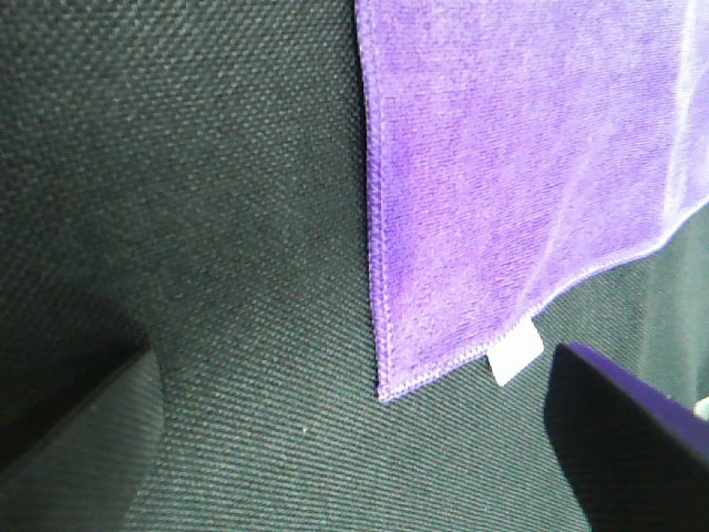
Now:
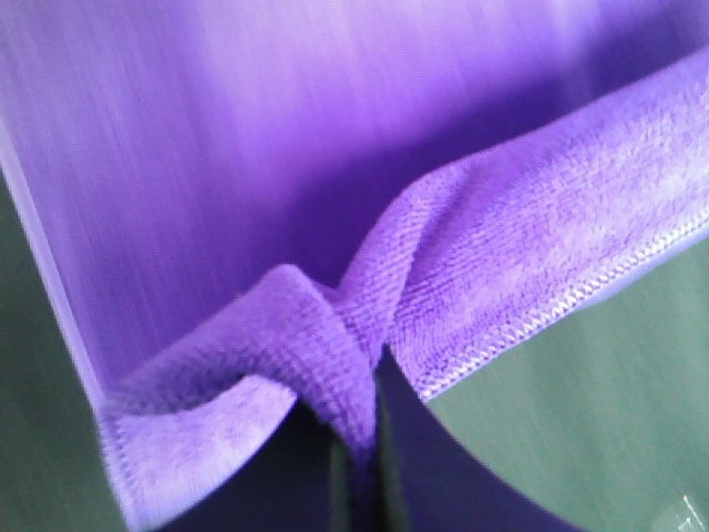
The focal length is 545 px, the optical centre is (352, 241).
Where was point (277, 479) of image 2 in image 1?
on the gripper
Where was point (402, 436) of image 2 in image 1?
on the gripper
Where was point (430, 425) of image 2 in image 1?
on the gripper
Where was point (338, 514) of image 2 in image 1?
on the gripper
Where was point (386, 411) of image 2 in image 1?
on the gripper
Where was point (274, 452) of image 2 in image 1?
on the gripper
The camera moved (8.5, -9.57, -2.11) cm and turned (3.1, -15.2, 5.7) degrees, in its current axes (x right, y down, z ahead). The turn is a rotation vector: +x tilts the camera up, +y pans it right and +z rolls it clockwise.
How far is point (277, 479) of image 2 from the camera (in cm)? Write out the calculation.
In image 1: it moves with the camera, so can't triangulate
Estimated depth ≈ 7.0 cm
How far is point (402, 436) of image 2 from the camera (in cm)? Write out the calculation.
In image 1: it moves with the camera, so can't triangulate
Estimated depth ≈ 8.1 cm
